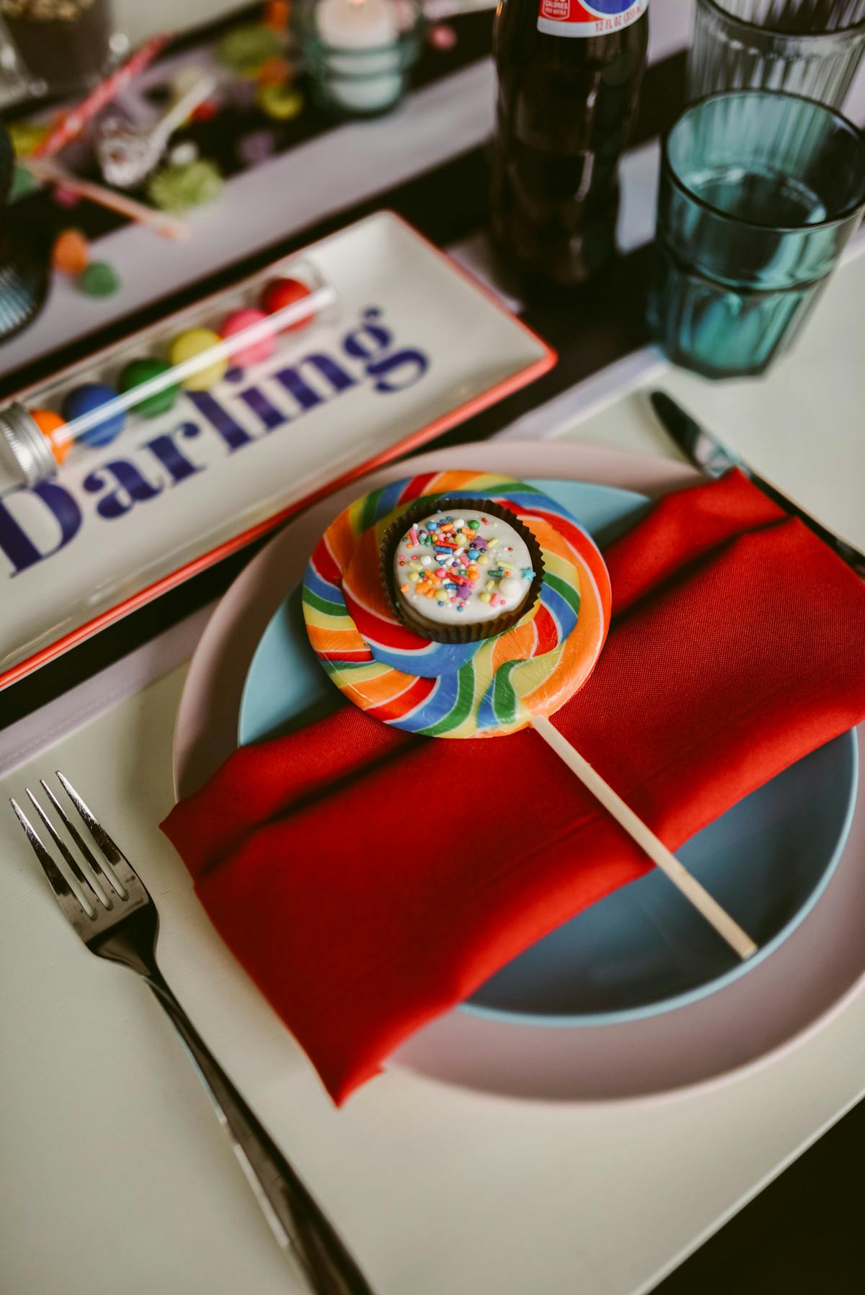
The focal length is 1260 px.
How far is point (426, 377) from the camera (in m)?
0.56
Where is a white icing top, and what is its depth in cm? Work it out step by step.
Pixel: (462, 566)
Endpoints: (393, 567), (530, 565)
Span in the image = √((530 − 393)² + (567 − 565)²) = 137 px
Actual span ≈ 4.6 cm
Depth = focal length × actual span / span in the image = 1260 × 4.6 / 137 = 42.3 cm
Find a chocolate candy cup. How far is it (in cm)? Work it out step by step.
Pixel: (470, 626)
Endpoints: (393, 522), (520, 619)
Span in the image = √((520 − 393)² + (619 − 522)²) = 160 px
Actual span ≈ 5.3 cm
Depth = focal length × actual span / span in the image = 1260 × 5.3 / 160 = 41.7 cm
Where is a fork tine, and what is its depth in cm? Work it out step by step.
Pixel: (100, 835)
Endpoints: (56, 769), (145, 892)
Span in the image = √((145 − 56)² + (892 − 769)²) = 152 px
Actual span ≈ 5.1 cm
Depth = focal length × actual span / span in the image = 1260 × 5.1 / 152 = 42.3 cm
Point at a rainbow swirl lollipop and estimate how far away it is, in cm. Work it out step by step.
Pixel: (483, 666)
Endpoints: (339, 518), (755, 946)
Span in the image = √((755 − 339)² + (946 − 518)²) = 597 px
Actual span ≈ 19.9 cm
Depth = focal length × actual span / span in the image = 1260 × 19.9 / 597 = 42.0 cm
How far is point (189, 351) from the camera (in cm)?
54.8
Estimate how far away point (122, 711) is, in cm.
46.8
